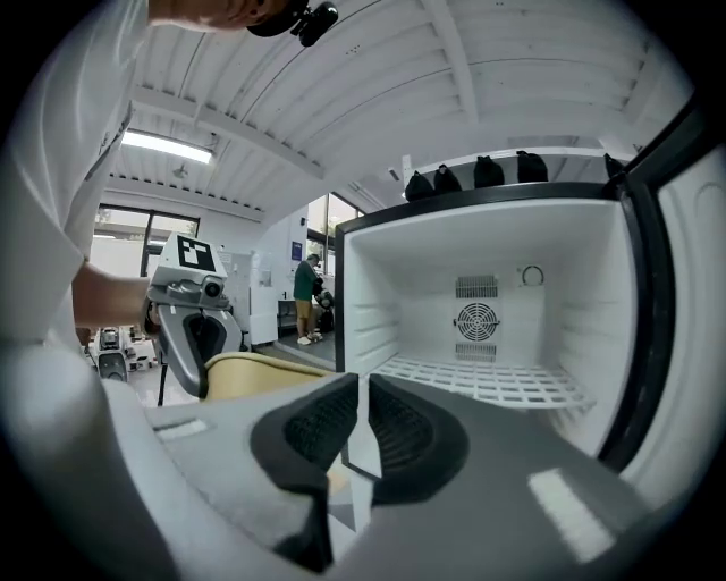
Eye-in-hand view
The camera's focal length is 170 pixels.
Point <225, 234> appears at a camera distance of 257.5cm.
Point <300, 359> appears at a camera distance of 228.7cm.
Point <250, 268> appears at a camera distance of 264.2cm.
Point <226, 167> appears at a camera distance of 168.9cm.
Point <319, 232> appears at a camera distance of 445.2cm.
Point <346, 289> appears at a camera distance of 26.2cm.
